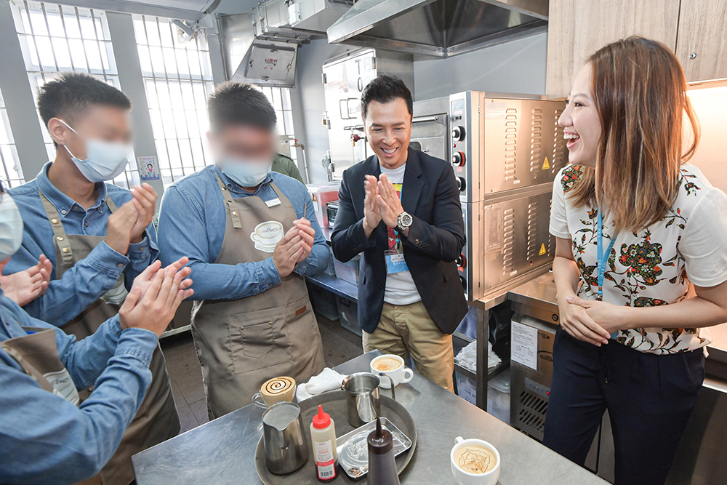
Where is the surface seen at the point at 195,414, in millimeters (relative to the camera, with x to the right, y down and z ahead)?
(-1229, 1264, 2635)

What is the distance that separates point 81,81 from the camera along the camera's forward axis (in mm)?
1206

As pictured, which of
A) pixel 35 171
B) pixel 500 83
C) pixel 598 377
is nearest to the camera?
pixel 598 377

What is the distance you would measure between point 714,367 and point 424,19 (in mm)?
2560

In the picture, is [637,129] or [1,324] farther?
[637,129]

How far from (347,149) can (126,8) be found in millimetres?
2647

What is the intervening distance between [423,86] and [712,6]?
2142mm

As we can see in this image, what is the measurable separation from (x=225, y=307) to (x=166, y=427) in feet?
2.01

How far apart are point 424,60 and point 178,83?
3.23 m

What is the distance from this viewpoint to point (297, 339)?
1.48 metres

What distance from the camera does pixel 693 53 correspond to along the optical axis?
1.54m

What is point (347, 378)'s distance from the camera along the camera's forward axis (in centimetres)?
104

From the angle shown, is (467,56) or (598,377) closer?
(598,377)

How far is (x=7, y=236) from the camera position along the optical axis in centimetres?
64

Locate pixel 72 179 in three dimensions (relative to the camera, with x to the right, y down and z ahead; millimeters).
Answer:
(-1052, -226, 1298)

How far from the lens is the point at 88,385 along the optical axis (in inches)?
40.3

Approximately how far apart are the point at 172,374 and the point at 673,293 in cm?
353

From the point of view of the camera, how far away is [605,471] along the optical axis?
1.81 meters

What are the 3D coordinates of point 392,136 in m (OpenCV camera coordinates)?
(0.13, -0.46, 1.57)

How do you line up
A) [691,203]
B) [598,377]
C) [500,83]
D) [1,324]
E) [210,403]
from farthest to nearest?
[500,83], [210,403], [598,377], [691,203], [1,324]

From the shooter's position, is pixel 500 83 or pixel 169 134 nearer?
pixel 500 83

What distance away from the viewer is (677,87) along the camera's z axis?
104cm

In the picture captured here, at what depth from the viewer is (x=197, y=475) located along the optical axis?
911 millimetres
